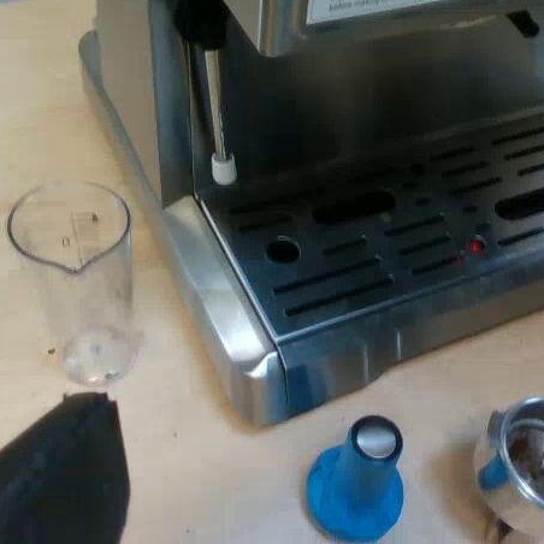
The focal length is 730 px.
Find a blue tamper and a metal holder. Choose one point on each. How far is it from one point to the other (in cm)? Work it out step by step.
Blue tamper: at (359, 482), depth ≈ 33.7 cm
Metal holder: at (530, 462), depth ≈ 35.9 cm
Offset across the image ≈ 8.4 cm
Depth offset = 35.9 - 33.7 = 2.2 cm
Straight-line distance = sqrt(offset across the image^2 + depth offset^2) = sqrt(8.4^2 + 2.2^2) = 8.7 cm
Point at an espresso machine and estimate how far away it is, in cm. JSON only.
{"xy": [412, 122], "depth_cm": 46.7}
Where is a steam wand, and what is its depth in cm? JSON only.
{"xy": [217, 111], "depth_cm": 36.5}
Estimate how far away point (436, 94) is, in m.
0.458
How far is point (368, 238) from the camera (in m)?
0.422
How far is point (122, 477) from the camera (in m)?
0.118
